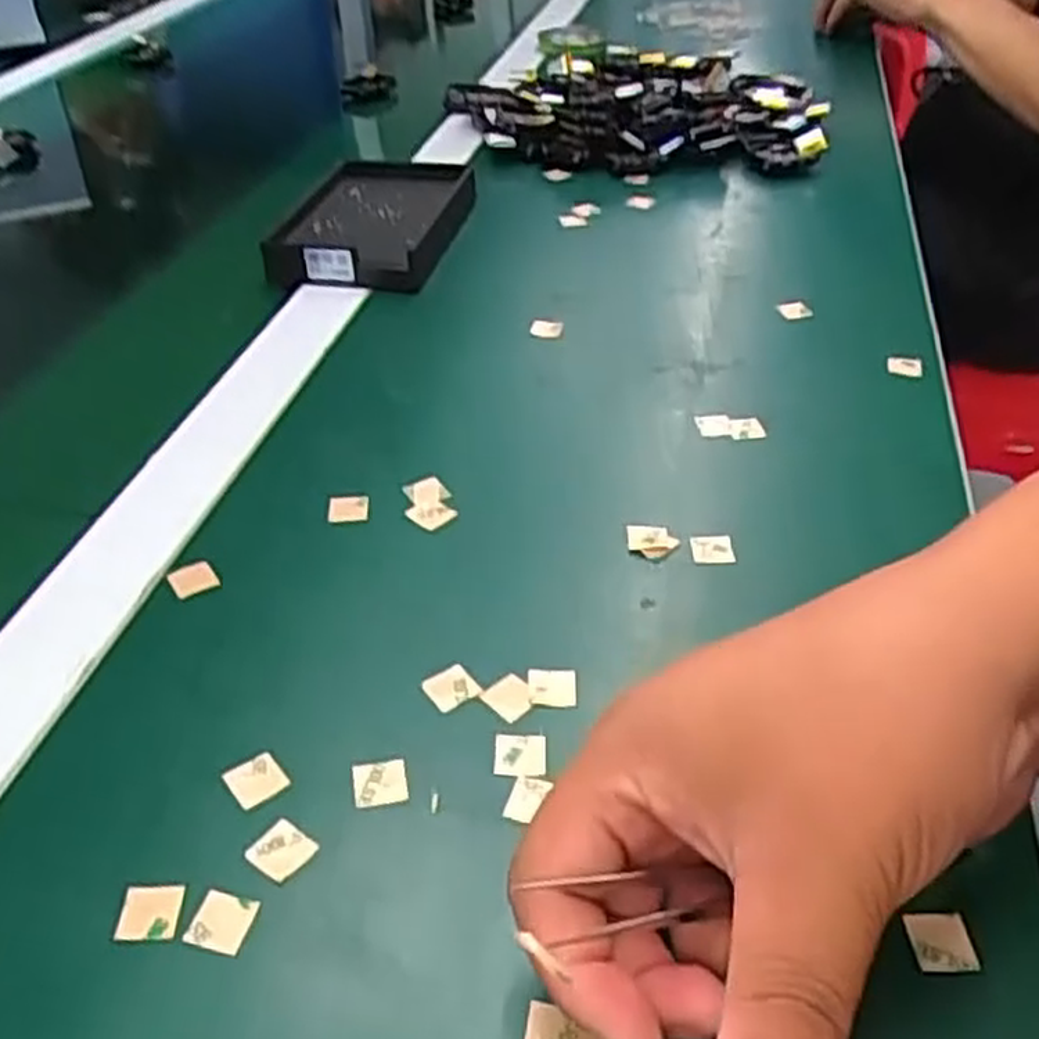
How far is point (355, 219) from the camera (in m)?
0.601
